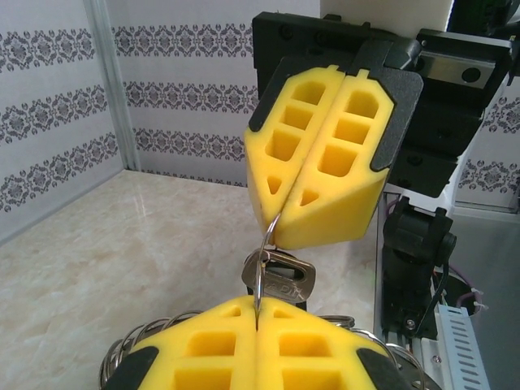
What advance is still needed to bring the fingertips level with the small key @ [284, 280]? 0.7 in
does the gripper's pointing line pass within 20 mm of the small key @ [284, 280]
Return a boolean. true
